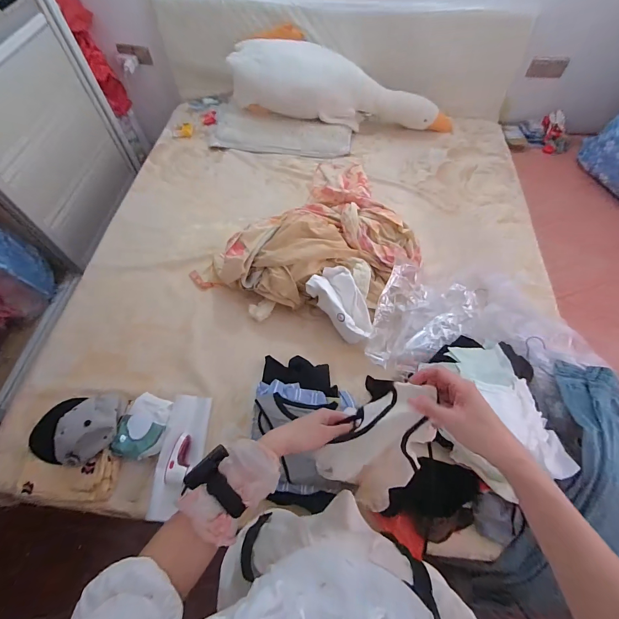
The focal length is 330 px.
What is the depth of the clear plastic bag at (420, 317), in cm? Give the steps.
Opposite edges: (419, 267), (379, 365)
Real size ≈ 34.5 cm
Size in pixels = sqrt((419 - 379)^2 + (365 - 267)^2) = 106 px
Depth = focal length * real size / size in pixels = 330 * 34.5 / 106 = 107.4 cm
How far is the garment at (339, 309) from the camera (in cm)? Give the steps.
Opposite edges: (315, 274), (367, 339)
Real size ≈ 27.9 cm
Size in pixels = sqrt((367 - 315)^2 + (339 - 274)^2) = 83 px
Depth = focal length * real size / size in pixels = 330 * 27.9 / 83 = 110.9 cm
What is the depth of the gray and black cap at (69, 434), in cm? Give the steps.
Opposite edges: (30, 434), (115, 433)
Real size ≈ 23.9 cm
Size in pixels = sqrt((115 - 30)^2 + (434 - 433)^2) = 85 px
Depth = focal length * real size / size in pixels = 330 * 23.9 / 85 = 92.8 cm
